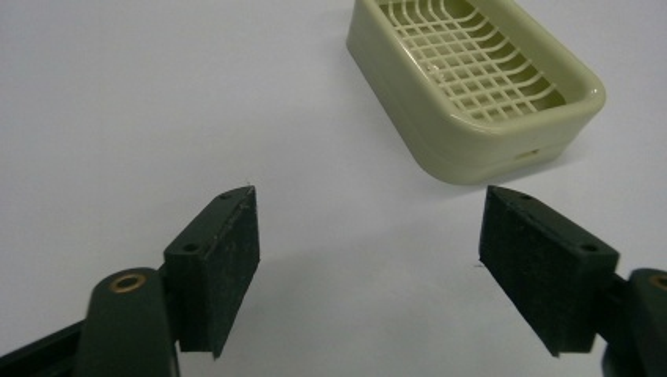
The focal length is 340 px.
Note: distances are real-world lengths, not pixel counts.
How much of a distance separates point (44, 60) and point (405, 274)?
0.20 m

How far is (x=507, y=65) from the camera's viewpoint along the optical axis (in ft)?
0.60

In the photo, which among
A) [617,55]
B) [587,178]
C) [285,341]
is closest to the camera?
[285,341]

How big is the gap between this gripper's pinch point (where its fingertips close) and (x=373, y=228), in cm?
2.7

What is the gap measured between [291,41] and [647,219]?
0.20 metres

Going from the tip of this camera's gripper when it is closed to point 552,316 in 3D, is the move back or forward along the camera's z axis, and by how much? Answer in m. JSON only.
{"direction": "back", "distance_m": 0.041}

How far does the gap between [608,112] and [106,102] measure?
265mm

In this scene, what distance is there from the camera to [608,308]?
0.07m

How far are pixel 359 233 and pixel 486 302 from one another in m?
0.05

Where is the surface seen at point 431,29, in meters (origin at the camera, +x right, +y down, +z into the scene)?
(0.055, -0.090, 0.191)

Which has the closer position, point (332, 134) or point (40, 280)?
point (40, 280)

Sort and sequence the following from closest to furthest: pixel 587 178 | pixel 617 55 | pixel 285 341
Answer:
1. pixel 285 341
2. pixel 587 178
3. pixel 617 55

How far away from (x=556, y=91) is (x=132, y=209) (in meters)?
0.20

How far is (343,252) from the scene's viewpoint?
0.13 metres

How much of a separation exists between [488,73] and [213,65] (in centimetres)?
14.6

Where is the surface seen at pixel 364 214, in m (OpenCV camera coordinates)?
(0.013, 0.011, 0.142)

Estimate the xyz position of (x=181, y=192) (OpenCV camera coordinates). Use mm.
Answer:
(-62, 1, 139)

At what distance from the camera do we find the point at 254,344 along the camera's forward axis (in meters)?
0.11

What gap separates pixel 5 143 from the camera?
0.471 ft

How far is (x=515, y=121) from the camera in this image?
133 millimetres

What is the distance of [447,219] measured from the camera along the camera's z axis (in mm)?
144

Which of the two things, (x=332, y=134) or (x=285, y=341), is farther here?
(x=332, y=134)

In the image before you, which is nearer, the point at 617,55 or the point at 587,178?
the point at 587,178

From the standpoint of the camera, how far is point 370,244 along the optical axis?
13.5 cm

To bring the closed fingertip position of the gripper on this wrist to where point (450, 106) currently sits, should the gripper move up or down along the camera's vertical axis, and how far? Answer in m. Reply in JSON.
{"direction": "up", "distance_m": 0.041}

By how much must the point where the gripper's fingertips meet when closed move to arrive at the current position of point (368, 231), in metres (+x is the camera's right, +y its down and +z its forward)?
(0.005, 0.010, 0.024)

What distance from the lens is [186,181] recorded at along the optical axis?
14.2 centimetres
